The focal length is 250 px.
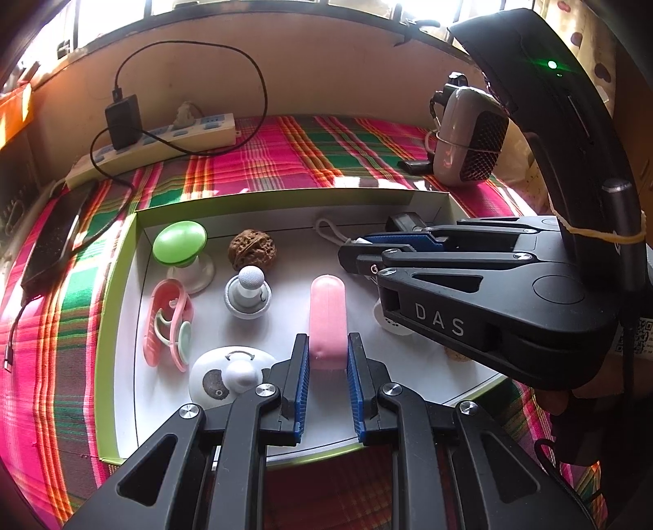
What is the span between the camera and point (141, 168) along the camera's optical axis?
8.88 inches

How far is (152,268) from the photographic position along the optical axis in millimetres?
141

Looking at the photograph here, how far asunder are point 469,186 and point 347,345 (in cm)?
30.7

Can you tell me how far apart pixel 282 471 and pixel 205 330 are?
0.275 feet

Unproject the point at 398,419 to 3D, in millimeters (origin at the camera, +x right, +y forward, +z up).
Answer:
(22, 66, -43)

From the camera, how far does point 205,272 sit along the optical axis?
0.467ft

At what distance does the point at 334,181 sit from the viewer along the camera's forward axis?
0.752 feet

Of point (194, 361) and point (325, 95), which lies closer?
point (194, 361)

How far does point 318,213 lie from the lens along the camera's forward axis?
17.1cm

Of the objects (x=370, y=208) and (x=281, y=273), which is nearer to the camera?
(x=281, y=273)

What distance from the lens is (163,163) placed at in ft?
0.763

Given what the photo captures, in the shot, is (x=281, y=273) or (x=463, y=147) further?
(x=463, y=147)

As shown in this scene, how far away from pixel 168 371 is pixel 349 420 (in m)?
0.097

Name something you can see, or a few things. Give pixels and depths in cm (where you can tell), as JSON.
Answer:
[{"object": "pink capsule-shaped case", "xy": [327, 316], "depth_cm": 11.6}, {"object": "walnut", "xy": [252, 249], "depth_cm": 13.4}, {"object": "charger", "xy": [123, 124]}, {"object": "phone", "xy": [53, 241]}, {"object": "white egg-shaped toy", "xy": [229, 375], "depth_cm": 9.2}, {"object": "grey mini heater", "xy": [469, 139], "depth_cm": 21.1}]

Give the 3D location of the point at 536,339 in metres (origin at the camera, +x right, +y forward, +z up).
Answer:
(0.047, 0.040, -0.014)

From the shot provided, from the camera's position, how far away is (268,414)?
7.1 centimetres

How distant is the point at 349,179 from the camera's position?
23.2 centimetres

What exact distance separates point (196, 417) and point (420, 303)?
0.080 meters
